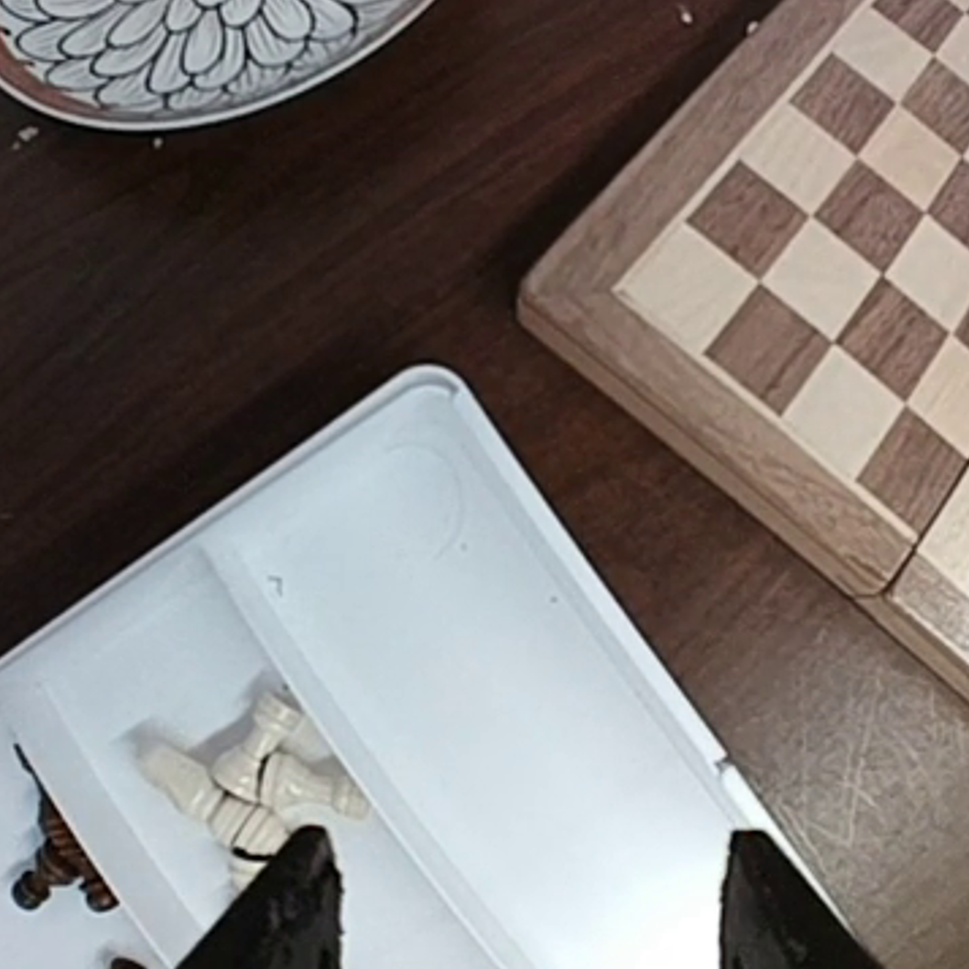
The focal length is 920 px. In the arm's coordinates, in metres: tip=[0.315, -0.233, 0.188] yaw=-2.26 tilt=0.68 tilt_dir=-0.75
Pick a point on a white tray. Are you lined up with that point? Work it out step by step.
White tray: pixel (500, 647)
Where the gripper would land if lowered vertically: (502, 726)
Gap right in the picture ~ -0.001 m
Gap up in the picture ~ 0.024 m
Picture right, in the arm's axes = (cos(yaw), sin(yaw)) = (cos(-2.26), sin(-2.26)) = (-0.636, -0.772)
Picture up, in the arm's axes = (-sin(yaw), cos(yaw)) = (0.772, -0.636)
Move = gap right * picture right + gap up * picture up = -0.001 * (-0.636, -0.772) + 0.024 * (0.772, -0.636) = (0.019, -0.014) m
New position = tip + move = (0.315, -0.233) + (0.019, -0.014) = (0.334, -0.247) m
Length of the move = sqrt(0.019**2 + (-0.014)**2) = 0.024 m
Lined up (within 0.02 m)? 0.024 >= 0.02, so no
